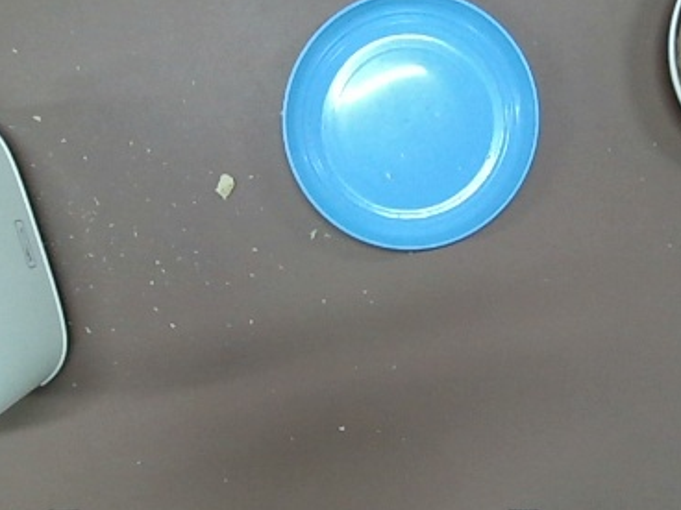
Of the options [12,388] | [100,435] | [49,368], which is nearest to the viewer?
[12,388]

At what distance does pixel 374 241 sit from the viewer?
1.871 ft

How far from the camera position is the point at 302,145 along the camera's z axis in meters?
0.561

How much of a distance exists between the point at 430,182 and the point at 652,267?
0.664 feet

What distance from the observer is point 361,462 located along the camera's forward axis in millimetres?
614

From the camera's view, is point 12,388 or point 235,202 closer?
point 12,388

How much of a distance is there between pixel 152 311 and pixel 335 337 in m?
0.153

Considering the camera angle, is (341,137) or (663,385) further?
(663,385)

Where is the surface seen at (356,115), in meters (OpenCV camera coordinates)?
(0.012, -0.110, 0.565)

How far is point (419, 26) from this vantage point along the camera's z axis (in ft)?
1.818

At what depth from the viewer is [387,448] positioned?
2.010 ft

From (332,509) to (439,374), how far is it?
0.494ft

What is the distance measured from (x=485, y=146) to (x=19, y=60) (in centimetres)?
37.5

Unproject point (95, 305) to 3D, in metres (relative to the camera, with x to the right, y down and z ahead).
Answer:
(-0.202, 0.042, 0.591)

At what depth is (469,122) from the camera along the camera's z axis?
56.8 cm

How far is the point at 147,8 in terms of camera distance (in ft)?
1.836

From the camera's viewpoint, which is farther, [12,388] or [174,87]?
[174,87]

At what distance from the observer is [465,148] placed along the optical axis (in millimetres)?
571

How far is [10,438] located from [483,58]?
0.501 m

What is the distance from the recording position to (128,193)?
0.579 m

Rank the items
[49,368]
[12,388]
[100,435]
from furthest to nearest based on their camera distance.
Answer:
[100,435]
[49,368]
[12,388]

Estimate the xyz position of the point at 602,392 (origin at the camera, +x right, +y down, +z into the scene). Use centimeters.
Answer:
(22.4, 11.8, 61.1)

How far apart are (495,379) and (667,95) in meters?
0.273
